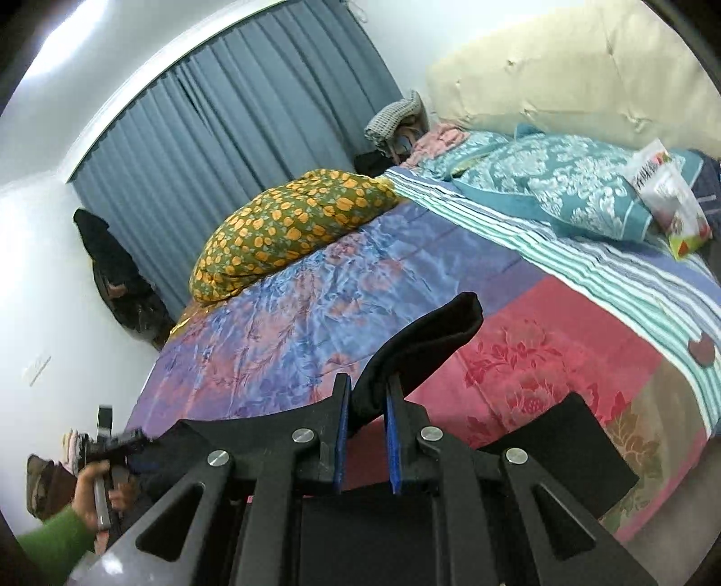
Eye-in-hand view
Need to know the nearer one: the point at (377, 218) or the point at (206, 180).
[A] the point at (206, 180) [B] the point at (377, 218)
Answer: B
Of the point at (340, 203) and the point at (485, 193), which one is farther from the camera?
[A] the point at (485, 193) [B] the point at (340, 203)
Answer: B
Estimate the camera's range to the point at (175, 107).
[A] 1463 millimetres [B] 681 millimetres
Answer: A
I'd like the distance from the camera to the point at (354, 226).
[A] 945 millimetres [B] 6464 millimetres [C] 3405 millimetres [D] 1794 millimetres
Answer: A
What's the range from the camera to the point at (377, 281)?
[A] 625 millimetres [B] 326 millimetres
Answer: A
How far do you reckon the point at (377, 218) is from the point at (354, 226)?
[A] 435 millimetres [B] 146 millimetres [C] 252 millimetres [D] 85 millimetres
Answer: D
